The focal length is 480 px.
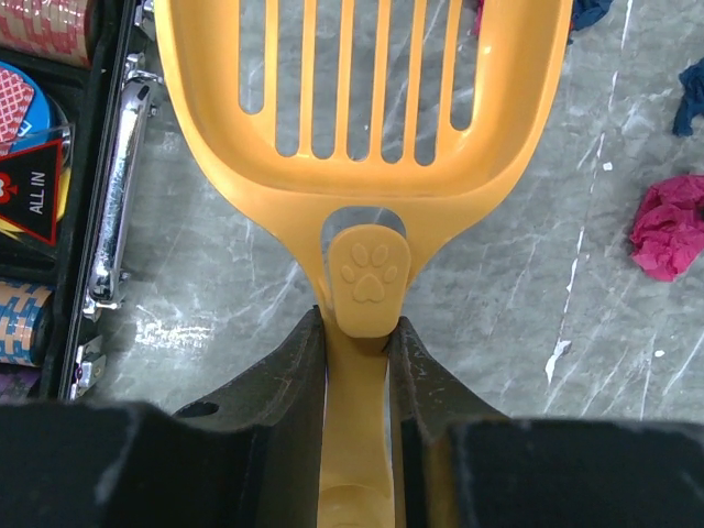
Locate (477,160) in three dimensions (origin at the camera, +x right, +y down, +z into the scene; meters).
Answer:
(0.039, -0.032, 0.142)

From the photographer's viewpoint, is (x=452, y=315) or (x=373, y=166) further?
(x=452, y=315)

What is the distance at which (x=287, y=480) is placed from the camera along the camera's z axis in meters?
0.086

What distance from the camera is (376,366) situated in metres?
0.136

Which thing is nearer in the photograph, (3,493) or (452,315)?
(3,493)

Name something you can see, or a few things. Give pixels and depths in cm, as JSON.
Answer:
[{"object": "orange slotted scoop", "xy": [366, 182], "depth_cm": 15.0}]

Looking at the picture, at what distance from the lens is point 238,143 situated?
0.464 feet

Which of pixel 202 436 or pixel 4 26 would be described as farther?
pixel 4 26

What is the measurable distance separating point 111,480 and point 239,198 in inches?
3.79

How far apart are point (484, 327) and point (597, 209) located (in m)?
0.111

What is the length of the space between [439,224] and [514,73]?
52mm

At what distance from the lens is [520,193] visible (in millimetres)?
299

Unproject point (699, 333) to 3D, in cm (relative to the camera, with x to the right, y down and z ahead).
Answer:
(25.7, 5.2, 33.2)

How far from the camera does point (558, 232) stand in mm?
306

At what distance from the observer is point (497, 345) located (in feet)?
1.015

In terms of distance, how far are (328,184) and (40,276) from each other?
175 mm

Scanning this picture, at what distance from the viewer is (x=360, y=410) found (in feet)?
0.464

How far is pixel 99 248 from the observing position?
0.211 m
